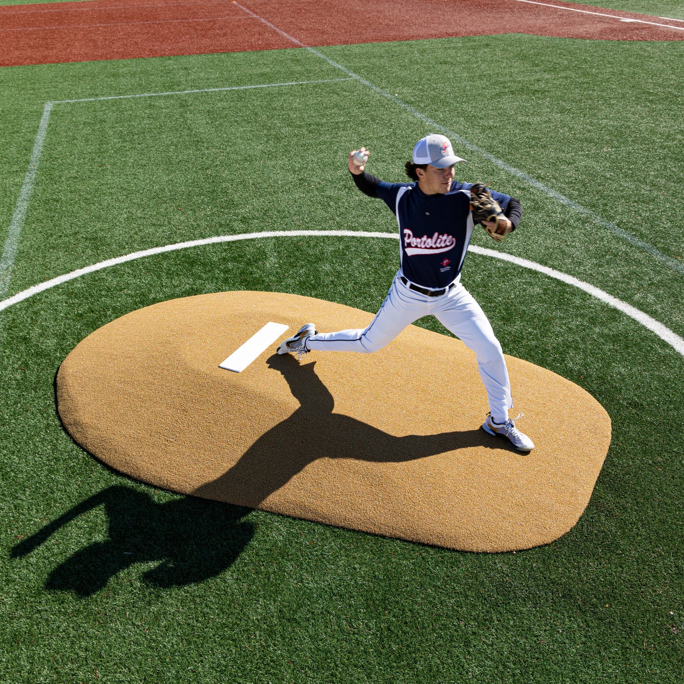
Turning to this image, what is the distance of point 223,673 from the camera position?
3.76 meters

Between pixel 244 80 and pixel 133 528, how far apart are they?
13176 millimetres

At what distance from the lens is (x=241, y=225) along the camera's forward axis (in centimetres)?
888

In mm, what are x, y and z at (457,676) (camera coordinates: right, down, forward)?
(696, 2025, 3727)

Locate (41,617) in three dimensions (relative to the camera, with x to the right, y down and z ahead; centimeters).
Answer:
(-197, 181, 404)

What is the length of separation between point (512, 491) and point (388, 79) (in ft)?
42.2

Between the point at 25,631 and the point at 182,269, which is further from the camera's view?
the point at 182,269

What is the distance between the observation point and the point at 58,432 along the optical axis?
17.8 feet

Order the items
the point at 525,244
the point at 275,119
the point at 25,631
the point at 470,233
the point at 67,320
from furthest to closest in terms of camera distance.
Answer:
the point at 275,119 → the point at 525,244 → the point at 67,320 → the point at 470,233 → the point at 25,631

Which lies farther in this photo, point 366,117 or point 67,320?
point 366,117

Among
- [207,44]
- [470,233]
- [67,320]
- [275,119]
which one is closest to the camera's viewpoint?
[470,233]

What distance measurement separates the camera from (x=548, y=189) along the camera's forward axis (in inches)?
386

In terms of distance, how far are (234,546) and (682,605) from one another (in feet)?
10.1

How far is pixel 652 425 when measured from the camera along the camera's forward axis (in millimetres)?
5535

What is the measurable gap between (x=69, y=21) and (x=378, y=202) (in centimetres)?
1887

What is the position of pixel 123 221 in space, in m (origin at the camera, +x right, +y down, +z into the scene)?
(-3.18, -1.75, 8.98)

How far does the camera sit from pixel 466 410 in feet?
18.2

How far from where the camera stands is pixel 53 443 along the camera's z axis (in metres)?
5.32

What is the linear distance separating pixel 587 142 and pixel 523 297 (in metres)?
5.70

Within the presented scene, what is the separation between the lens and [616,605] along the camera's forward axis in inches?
161

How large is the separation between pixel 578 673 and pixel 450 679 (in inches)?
30.7

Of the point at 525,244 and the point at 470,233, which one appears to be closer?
the point at 470,233

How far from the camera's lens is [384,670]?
12.4ft
